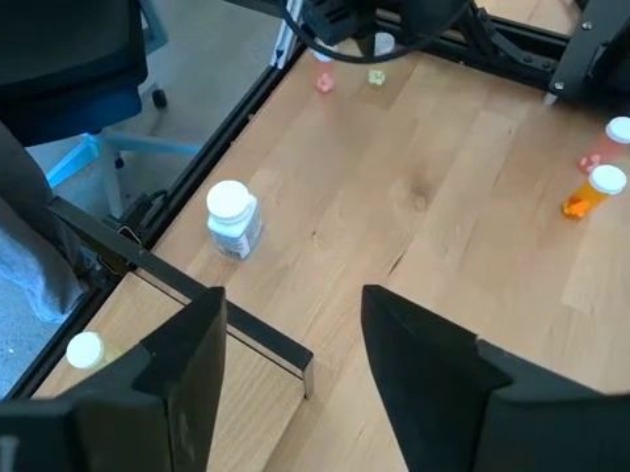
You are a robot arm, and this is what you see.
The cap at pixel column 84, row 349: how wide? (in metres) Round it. 0.03 metres
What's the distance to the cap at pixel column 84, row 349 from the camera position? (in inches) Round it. 12 inches
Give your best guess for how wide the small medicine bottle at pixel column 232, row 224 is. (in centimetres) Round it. 5 centimetres
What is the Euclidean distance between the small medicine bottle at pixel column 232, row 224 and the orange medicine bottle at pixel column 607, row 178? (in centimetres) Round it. 34 centimetres
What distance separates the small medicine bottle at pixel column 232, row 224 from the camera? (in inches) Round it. 15 inches
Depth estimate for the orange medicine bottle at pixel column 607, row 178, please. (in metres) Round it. 0.37 metres
